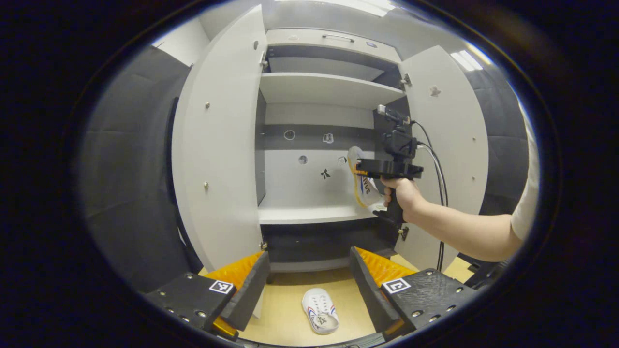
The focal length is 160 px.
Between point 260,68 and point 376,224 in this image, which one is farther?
point 376,224

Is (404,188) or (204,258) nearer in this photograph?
(204,258)

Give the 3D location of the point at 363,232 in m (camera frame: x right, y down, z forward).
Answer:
(0.253, 0.299, 0.642)

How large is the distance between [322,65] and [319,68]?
35mm

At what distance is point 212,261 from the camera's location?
0.127 m

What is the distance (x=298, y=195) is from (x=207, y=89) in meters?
0.605

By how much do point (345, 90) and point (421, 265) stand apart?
763mm

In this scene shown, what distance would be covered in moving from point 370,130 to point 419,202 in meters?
0.563

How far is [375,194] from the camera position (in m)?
0.381

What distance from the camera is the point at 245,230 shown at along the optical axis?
0.275 meters

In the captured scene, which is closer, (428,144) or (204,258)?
(204,258)

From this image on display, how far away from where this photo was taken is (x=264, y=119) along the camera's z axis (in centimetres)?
58.2

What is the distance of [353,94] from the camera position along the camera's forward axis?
0.521m

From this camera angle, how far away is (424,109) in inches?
14.08

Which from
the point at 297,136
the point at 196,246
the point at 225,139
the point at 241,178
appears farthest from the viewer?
the point at 297,136

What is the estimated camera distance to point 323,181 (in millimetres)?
684

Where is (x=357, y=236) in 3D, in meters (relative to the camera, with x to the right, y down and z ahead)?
(0.213, 0.306, 0.610)

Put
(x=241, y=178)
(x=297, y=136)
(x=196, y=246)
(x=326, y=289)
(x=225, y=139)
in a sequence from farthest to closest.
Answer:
1. (x=297, y=136)
2. (x=326, y=289)
3. (x=241, y=178)
4. (x=225, y=139)
5. (x=196, y=246)

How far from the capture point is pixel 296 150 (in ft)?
2.130

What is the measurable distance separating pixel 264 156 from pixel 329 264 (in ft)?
1.766

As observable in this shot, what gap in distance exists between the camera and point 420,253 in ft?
1.162

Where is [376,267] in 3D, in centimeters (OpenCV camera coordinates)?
(5.7, 8.9, 10.0)

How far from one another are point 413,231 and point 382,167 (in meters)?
0.368
